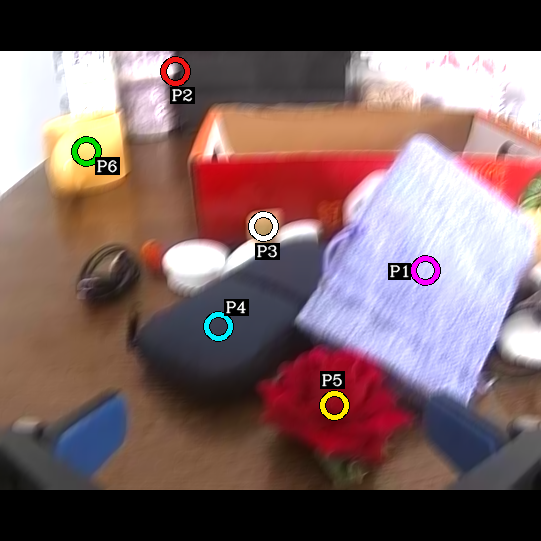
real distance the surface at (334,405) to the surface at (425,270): 9.0cm
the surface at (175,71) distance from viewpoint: 67.2cm
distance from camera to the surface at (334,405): 17.3cm
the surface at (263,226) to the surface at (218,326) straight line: 12.0cm
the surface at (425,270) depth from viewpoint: 22.4cm
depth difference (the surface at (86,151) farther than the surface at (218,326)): 24.8cm
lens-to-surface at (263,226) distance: 32.5cm
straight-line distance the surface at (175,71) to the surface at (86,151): 27.6cm
